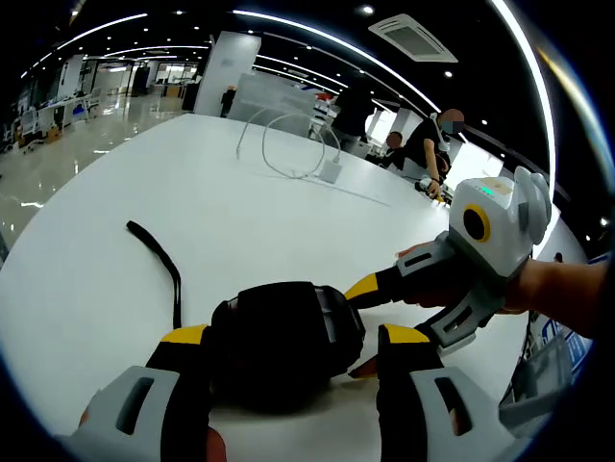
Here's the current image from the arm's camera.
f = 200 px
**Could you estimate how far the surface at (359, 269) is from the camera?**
27.3 centimetres

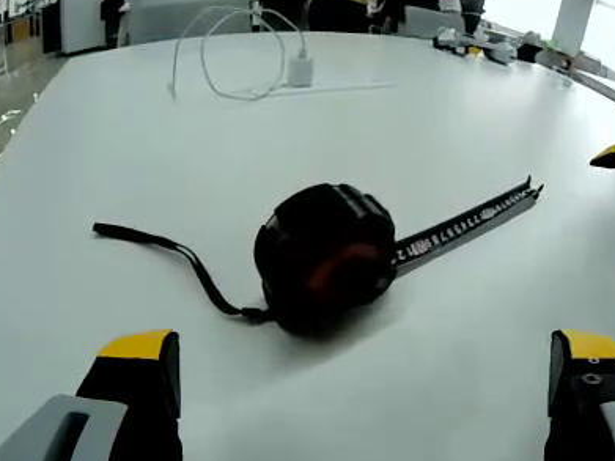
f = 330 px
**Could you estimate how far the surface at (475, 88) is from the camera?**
71.5 centimetres

